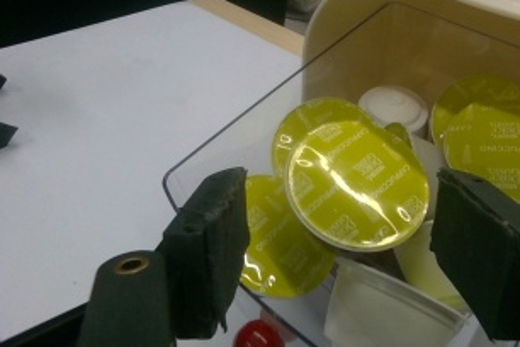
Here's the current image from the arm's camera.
Give me the depth of the yellow-green foil-topped coffee capsule at pixel (x=356, y=181). The yellow-green foil-topped coffee capsule at pixel (x=356, y=181) sits about 133 mm away.
Confirm or deny: the yellow-green foil-topped coffee capsule at pixel (x=356, y=181) is wider than 40 mm. True or false? true
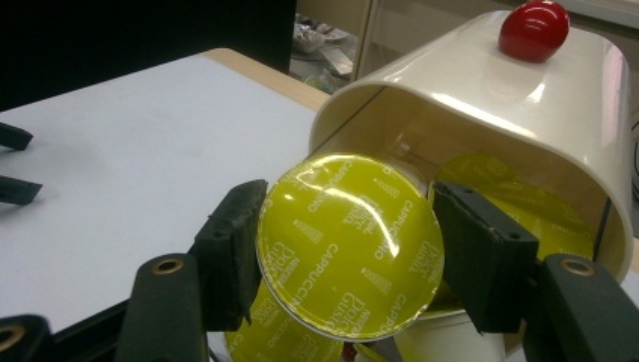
Give me the depth of the yellow-green foil-topped coffee capsule at pixel (x=351, y=248). The yellow-green foil-topped coffee capsule at pixel (x=351, y=248) sits about 86 mm away.
